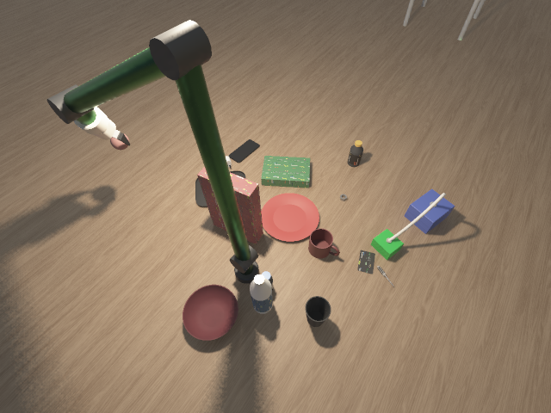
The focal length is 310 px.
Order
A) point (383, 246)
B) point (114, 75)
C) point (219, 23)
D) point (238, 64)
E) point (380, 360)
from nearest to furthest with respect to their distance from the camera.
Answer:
point (114, 75), point (380, 360), point (383, 246), point (238, 64), point (219, 23)

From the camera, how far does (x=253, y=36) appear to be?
215.8 centimetres

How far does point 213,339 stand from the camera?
941mm

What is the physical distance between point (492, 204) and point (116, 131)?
141.8 cm

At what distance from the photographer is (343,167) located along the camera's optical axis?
141.4cm

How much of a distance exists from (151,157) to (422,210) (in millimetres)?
1201

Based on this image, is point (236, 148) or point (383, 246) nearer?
point (383, 246)

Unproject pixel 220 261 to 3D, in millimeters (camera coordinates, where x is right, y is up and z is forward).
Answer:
(-201, -201, 1147)

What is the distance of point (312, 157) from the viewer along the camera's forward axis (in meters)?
1.456

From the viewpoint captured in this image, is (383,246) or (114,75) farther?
(383,246)

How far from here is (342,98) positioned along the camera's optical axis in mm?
1720

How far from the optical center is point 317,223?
47.93 inches

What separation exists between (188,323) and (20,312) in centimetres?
58.5

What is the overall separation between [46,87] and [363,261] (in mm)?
2026

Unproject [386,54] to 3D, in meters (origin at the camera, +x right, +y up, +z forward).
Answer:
(0.704, 0.967, 1.985)

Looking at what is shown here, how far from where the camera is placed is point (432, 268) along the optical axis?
1116mm

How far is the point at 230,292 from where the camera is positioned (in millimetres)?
1029
